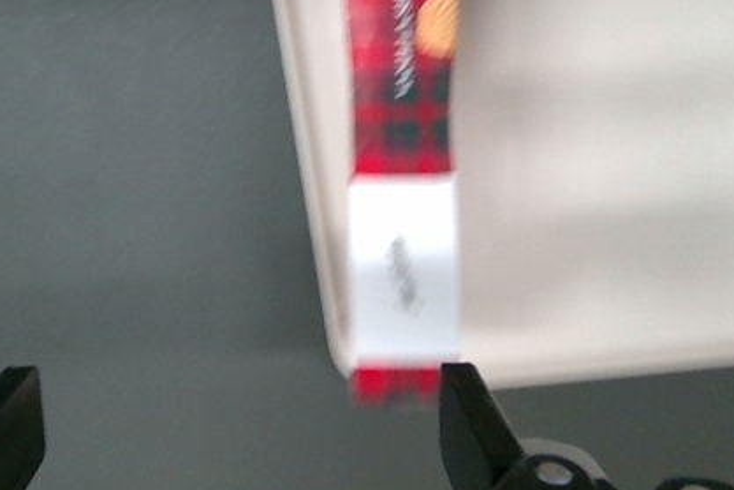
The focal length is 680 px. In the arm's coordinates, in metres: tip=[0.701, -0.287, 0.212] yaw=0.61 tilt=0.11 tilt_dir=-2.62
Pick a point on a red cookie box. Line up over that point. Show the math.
Red cookie box: at (402, 9)
Going straight down, the gripper lands at: (304, 190)
Offset right in the picture ≈ 0.045 m
Offset up in the picture ≈ 0.088 m
Picture right, in the arm's axes = (cos(yaw), sin(yaw)) = (cos(0.61), sin(0.61)) = (0.820, 0.573)
Picture up, in the arm's axes = (-sin(yaw), cos(yaw)) = (-0.573, 0.820)
Move = offset right * picture right + offset up * picture up = 0.045 * (0.820, 0.573) + 0.088 * (-0.573, 0.820) = (-0.014, 0.098) m
Target = tip + move = (0.701, -0.287) + (-0.014, 0.098) = (0.687, -0.189) m
Distance to move = sqrt((-0.014)^2 + 0.098^2) = 0.099 m
Lined up before moving (within 0.02 m)? 0.099 >= 0.02, so no
